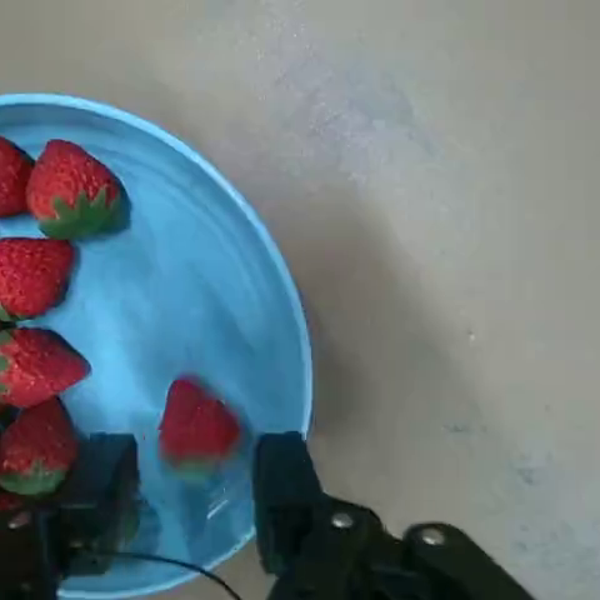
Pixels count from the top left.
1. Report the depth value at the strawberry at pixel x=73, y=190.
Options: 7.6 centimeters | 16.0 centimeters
16.0 centimeters
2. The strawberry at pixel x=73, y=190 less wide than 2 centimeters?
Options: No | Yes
No
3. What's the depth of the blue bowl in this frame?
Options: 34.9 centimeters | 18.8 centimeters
18.8 centimeters
